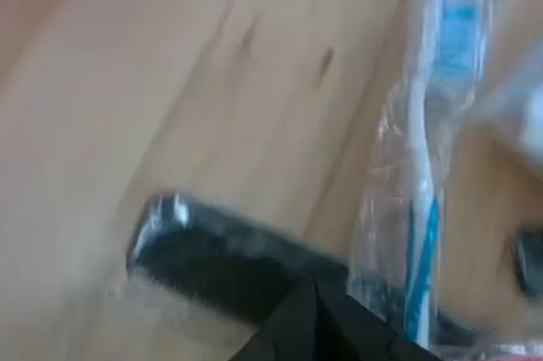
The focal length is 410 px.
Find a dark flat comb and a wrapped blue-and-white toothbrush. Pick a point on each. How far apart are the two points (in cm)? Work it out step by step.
Dark flat comb: at (217, 256), depth ≈ 12.1 cm
Wrapped blue-and-white toothbrush: at (430, 187), depth ≈ 12.7 cm
Difference across the image ≈ 6.9 cm
Depth difference = 12.7 − 12.1 = 0.6 cm
Distance = √(difference across the image² + depth difference²) = √(6.9² + 0.6²) = 6.9 cm
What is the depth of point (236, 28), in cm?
13.4
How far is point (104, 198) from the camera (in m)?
0.12
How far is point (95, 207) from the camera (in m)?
0.12
